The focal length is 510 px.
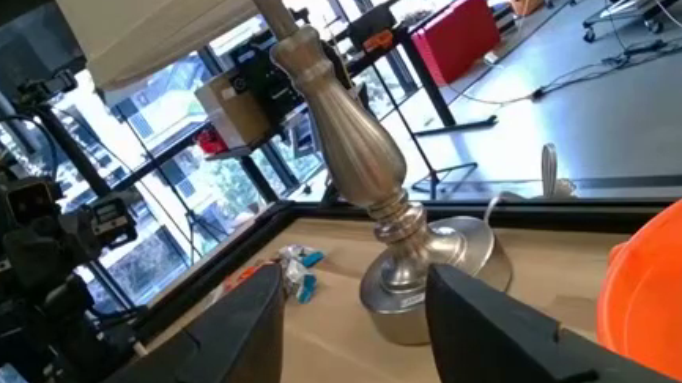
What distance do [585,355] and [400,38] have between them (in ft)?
10.256

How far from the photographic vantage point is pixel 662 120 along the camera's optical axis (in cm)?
236.4

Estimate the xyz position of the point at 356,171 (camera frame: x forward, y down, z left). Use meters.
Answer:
(0.389, -0.015, -0.011)

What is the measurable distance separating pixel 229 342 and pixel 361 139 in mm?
323

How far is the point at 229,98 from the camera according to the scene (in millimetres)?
2608

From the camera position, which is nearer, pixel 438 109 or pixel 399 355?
pixel 399 355

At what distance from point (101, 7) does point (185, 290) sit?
583 mm

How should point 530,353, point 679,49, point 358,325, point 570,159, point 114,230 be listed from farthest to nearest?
point 679,49 > point 570,159 > point 114,230 > point 358,325 > point 530,353

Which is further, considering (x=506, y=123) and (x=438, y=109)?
(x=438, y=109)

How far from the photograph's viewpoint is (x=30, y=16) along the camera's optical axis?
134.57 inches

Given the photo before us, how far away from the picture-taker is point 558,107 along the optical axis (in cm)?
304.6

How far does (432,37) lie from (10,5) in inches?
121.65

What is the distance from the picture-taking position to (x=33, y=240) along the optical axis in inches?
20.58

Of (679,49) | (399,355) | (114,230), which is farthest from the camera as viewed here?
(679,49)

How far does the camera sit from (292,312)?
1.843 feet

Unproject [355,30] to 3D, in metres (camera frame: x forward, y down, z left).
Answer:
(2.983, -0.931, -0.077)

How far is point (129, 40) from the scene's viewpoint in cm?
26.7

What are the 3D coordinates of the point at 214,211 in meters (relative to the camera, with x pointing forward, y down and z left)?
(3.848, 0.156, 0.964)

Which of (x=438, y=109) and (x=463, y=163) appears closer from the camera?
(x=463, y=163)

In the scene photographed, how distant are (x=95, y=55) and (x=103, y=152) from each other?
12.053ft

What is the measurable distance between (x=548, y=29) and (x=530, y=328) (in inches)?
196.09

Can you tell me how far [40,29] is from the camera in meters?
3.449

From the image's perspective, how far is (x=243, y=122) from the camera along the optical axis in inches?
104.24
